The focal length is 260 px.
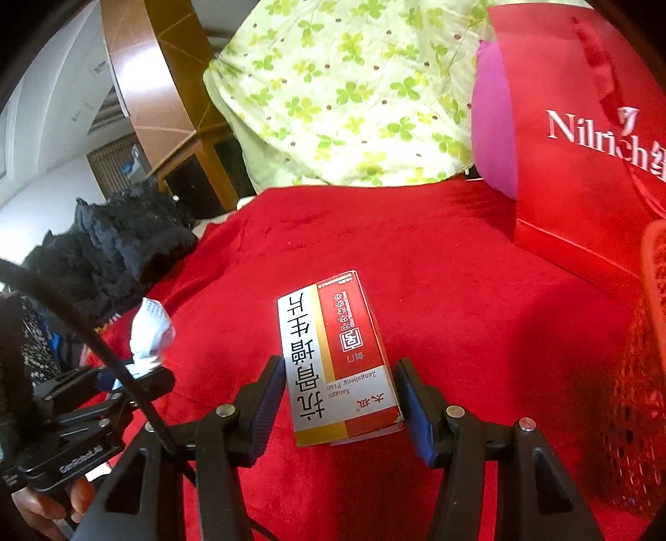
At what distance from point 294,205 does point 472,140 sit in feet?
1.588

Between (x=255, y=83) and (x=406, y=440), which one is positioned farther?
(x=255, y=83)

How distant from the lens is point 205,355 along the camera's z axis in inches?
14.69

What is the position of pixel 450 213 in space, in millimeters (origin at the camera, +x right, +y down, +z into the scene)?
(210, -150, 428)

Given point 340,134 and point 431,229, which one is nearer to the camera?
point 431,229

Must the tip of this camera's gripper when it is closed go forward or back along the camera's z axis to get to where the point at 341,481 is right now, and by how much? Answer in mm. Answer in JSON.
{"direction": "forward", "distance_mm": 39}

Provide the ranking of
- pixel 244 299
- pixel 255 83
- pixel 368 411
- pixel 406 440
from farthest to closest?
1. pixel 255 83
2. pixel 244 299
3. pixel 406 440
4. pixel 368 411

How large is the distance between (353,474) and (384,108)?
0.955m

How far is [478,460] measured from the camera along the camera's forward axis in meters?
0.053

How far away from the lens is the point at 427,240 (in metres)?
0.384

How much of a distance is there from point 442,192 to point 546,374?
0.478m

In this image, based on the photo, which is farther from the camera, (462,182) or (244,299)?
(462,182)

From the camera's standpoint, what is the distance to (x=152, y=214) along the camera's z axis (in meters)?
0.746

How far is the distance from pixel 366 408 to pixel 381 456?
0.395ft

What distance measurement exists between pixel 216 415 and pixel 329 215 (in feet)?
1.884

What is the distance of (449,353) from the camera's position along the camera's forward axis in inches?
9.01

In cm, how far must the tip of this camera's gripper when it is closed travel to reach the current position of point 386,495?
12.5

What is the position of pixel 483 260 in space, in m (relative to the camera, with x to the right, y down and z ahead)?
(0.195, -0.044, 0.300)

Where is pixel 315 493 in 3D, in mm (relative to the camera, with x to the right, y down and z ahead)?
(-18, 167, 166)

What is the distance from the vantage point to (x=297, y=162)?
2.650 feet

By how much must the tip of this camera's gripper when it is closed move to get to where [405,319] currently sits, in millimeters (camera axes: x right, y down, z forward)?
(76, -7, 153)

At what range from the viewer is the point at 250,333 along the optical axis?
373 mm

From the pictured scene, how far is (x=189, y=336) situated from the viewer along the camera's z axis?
43.6 cm

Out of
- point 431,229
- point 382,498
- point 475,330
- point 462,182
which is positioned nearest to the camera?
point 382,498

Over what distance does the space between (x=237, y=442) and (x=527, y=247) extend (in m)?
0.370

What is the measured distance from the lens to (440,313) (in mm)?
269

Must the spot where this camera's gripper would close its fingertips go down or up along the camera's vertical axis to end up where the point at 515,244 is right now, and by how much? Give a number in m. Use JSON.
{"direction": "up", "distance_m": 0.105}
